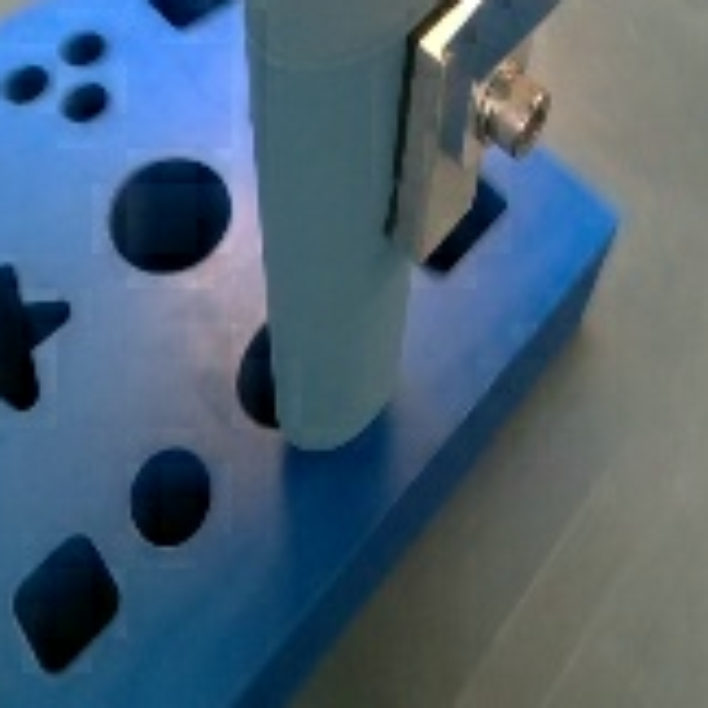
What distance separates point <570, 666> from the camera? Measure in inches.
About 9.1 inches.

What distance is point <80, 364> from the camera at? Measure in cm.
About 20.7 centimeters.

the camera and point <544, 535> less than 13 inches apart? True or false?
True.

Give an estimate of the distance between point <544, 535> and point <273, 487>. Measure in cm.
About 10.7 centimeters.

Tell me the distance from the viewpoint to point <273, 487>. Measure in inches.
About 7.7 inches.

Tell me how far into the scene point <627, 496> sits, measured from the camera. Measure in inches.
About 10.2 inches.

